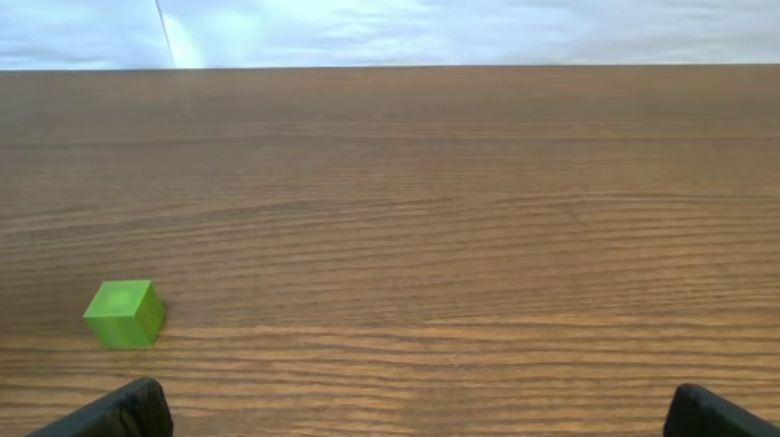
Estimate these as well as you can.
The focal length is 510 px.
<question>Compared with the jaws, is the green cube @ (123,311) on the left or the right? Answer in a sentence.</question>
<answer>Horizontally, the green cube @ (123,311) is offset from the gripper to the left.</answer>
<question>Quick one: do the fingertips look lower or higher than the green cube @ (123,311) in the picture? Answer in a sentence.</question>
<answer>In the picture, the fingertips appear lower than the green cube @ (123,311).</answer>
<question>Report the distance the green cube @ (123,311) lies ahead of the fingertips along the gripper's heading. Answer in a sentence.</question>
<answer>For the fingertips to be even with the green cube @ (123,311), the arm must advance 14.5 centimetres.</answer>
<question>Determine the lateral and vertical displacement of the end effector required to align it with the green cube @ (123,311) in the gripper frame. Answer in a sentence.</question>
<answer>The alignment correction needed for the green cube @ (123,311) in the gripper frame is 15.7 centimetres to the left and 8.0 centimetres down.</answer>
